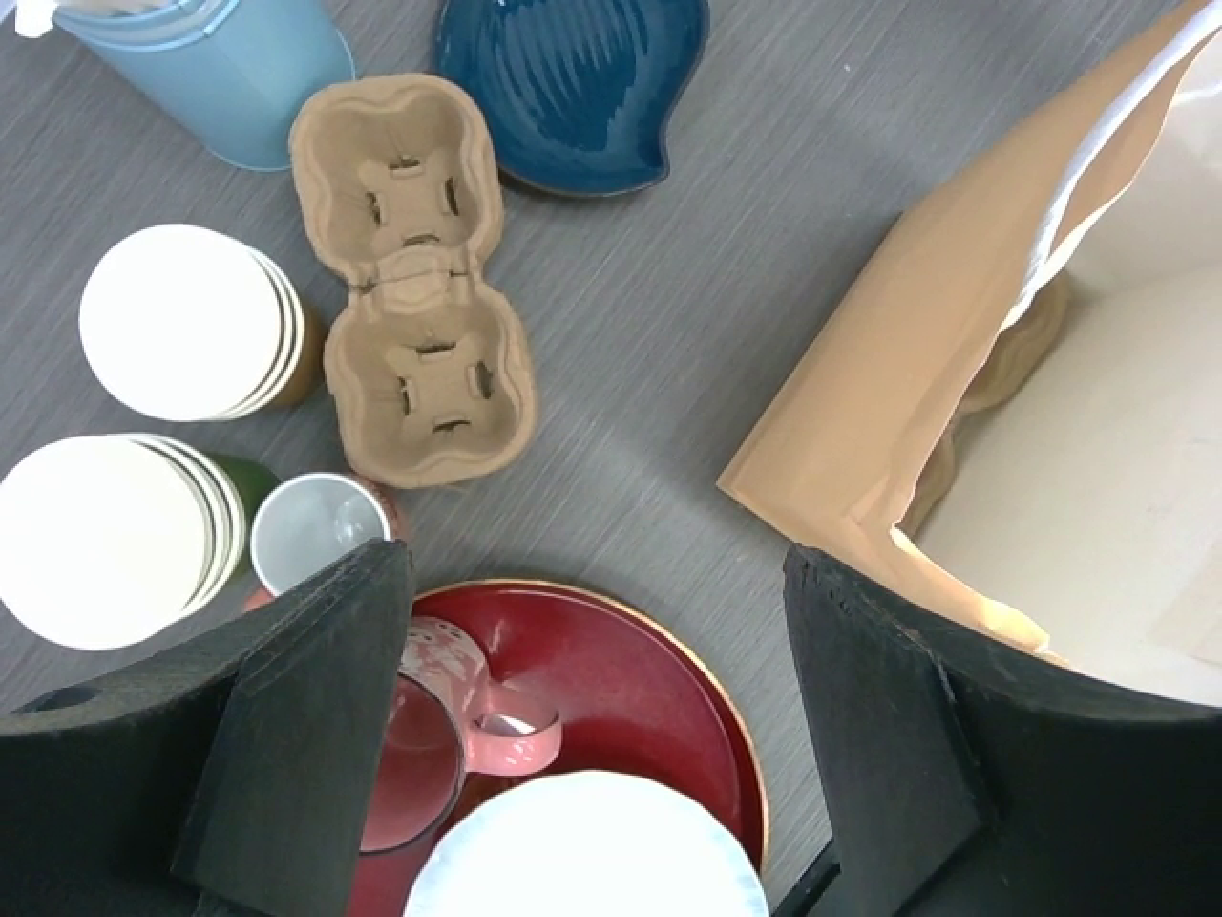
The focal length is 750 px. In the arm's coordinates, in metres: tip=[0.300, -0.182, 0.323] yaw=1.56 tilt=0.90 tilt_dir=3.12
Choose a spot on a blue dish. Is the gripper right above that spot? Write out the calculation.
Blue dish: pixel (575, 81)
Going straight down, the gripper lands at: (591, 506)
Gap right in the picture: about -0.010 m
Gap up in the picture: about 0.251 m
Picture right, in the arm's axes = (cos(yaw), sin(yaw)) = (cos(1.56), sin(1.56)) = (0.011, 1.000)
Picture up, in the arm's axes = (-sin(yaw), cos(yaw)) = (-1.000, 0.011)
Move = gap right * picture right + gap up * picture up = -0.010 * (0.011, 1.000) + 0.251 * (-1.000, 0.011) = (-0.251, -0.007) m
New position = tip + move = (0.300, -0.182) + (-0.251, -0.007) = (0.049, -0.189) m
Length of the move = sqrt((-0.251)^2 + (-0.007)^2) = 0.251 m
Lined up (within 0.02 m)? 0.251 >= 0.02, so no
